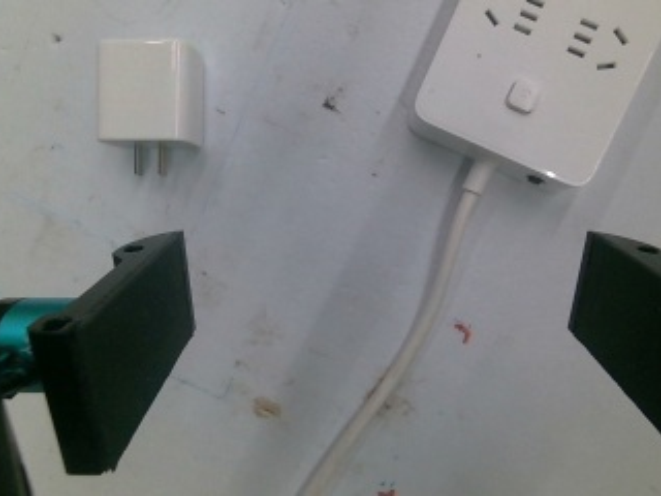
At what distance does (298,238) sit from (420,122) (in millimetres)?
85

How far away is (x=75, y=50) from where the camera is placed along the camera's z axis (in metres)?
0.247

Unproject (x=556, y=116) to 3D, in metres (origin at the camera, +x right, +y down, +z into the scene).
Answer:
(0.099, -0.057, 0.193)

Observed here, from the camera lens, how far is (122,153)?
247 millimetres

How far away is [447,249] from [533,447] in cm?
11.3

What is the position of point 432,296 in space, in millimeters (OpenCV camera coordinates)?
(52, 25, 227)

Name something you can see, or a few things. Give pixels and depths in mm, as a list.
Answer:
- adapter [151,91]: 216 mm

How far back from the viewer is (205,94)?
0.240 metres

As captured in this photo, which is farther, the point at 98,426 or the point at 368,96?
the point at 368,96

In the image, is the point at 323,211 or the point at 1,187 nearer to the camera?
the point at 323,211

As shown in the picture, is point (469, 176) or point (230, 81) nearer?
point (469, 176)

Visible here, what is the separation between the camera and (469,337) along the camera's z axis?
230 millimetres

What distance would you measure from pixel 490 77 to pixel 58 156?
0.229 m

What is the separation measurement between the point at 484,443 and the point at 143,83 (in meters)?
0.249

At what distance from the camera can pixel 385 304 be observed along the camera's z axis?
234mm

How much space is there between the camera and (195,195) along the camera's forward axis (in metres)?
0.243

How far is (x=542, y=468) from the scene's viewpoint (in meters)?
0.229

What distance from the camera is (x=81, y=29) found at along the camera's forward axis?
24.6 cm
